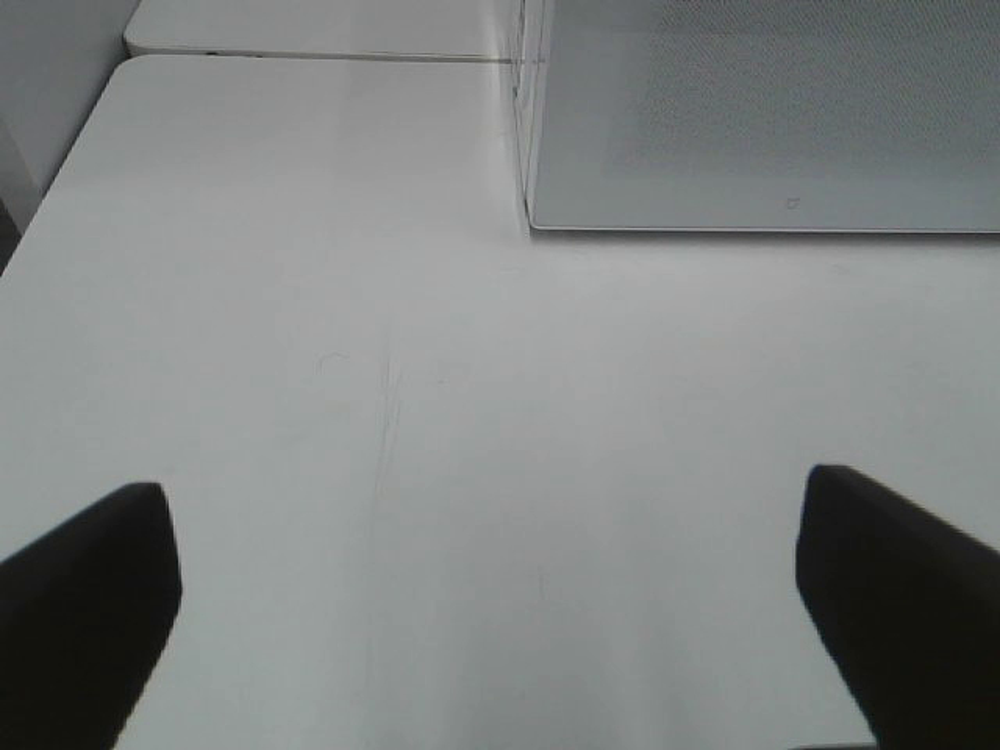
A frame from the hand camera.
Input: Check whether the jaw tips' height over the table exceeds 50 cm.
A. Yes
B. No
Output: B
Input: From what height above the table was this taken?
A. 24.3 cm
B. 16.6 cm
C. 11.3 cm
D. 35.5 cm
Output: D
